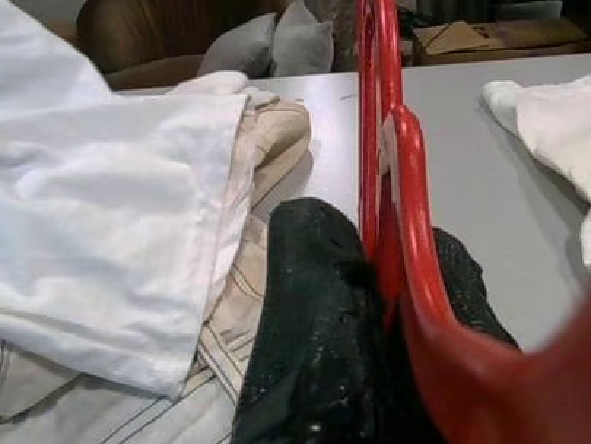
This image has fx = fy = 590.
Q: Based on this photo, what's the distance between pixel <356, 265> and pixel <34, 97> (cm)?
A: approx 24.5 cm
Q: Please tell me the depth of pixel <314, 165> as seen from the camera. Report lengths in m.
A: Depth: 0.492 m.
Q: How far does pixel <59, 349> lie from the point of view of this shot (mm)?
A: 212 mm or so.
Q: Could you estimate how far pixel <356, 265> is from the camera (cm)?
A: I'd say 7.7 cm.
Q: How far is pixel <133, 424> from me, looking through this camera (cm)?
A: Roughly 23.6 cm.
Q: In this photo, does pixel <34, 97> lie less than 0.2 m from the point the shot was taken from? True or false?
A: false
